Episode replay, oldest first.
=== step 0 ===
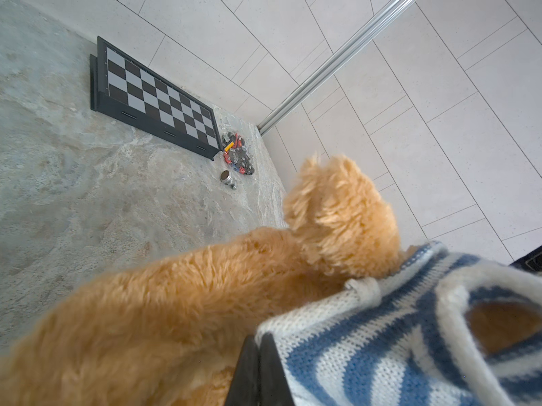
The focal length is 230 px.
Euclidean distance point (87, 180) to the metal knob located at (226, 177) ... 0.27 meters
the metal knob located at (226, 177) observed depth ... 0.52 meters
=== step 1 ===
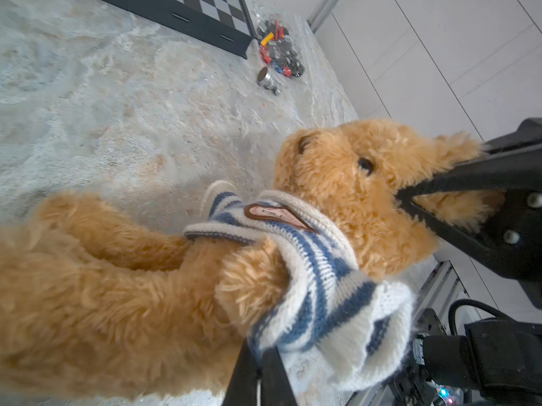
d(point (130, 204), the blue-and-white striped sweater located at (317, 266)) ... 0.19 meters
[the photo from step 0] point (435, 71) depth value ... 0.67 meters
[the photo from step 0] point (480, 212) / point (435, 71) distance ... 0.37 meters
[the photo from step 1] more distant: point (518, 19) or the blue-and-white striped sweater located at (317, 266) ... point (518, 19)
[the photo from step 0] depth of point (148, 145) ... 0.41 meters
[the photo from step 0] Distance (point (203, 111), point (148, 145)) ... 0.18 meters
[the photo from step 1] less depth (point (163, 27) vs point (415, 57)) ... point (163, 27)
